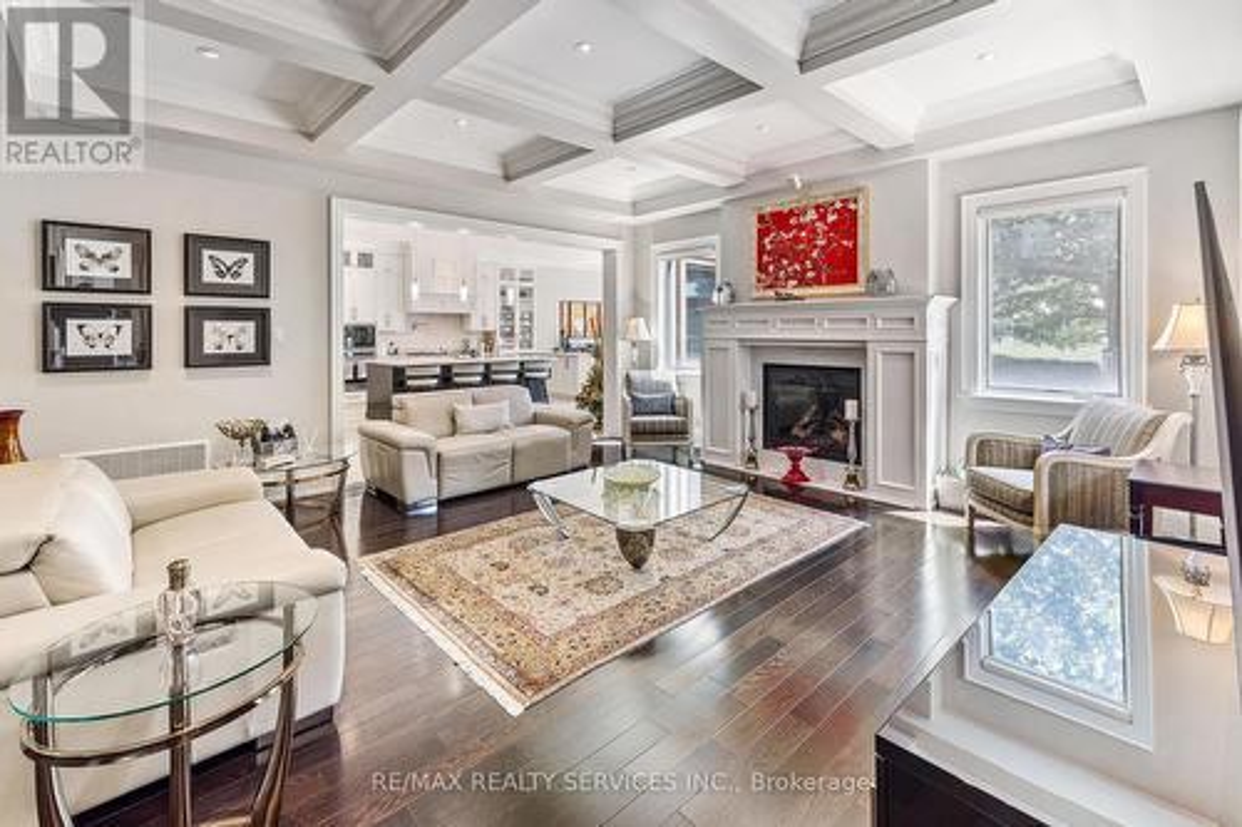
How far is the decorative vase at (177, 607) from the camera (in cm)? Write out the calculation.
Edges: (177, 558), (177, 646)
Physical span ≈ 20.8 cm
Apparent span = 646 - 558 = 88 px
Focal length ≈ 610 px
Distance from the camera = focal length × physical span / apparent span = 610 × 20.8 / 88 = 144.2 cm
